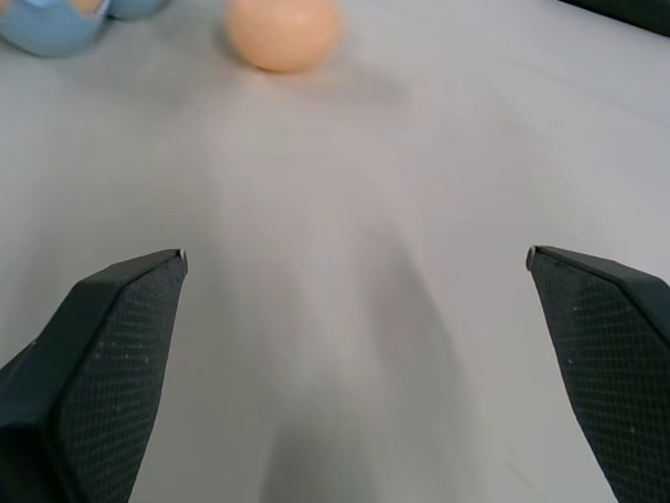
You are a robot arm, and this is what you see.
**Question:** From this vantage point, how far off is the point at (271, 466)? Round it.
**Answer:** It's roughly 4 inches from the lens.

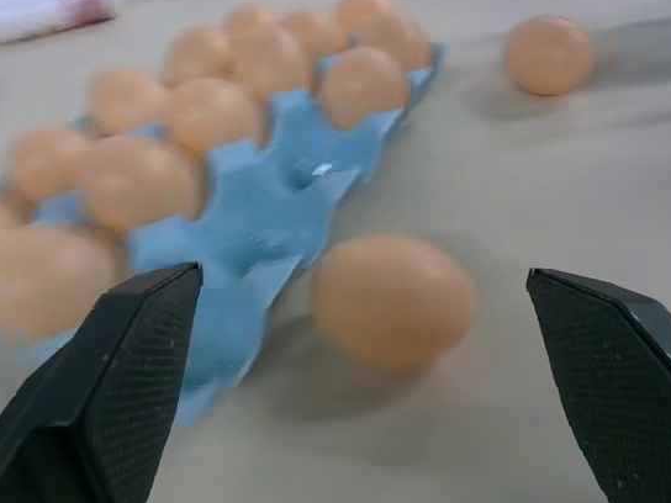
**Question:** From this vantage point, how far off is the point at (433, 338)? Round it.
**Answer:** It's roughly 5 inches from the lens.

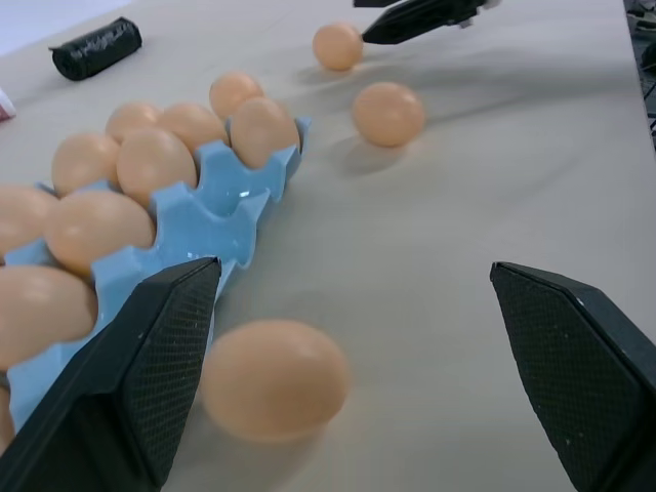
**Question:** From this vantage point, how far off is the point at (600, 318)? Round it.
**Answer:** It's roughly 3 inches from the lens.

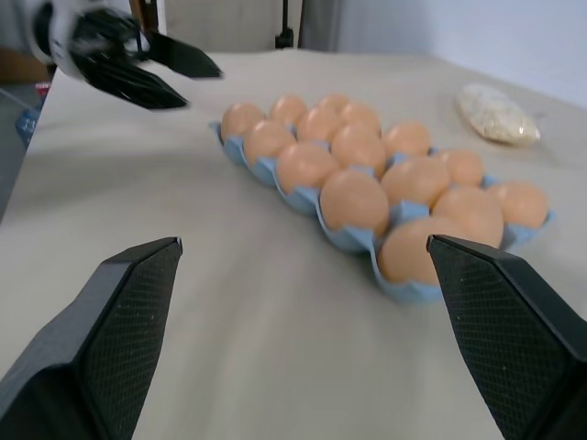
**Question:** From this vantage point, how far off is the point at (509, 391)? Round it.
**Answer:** It's roughly 3 inches from the lens.

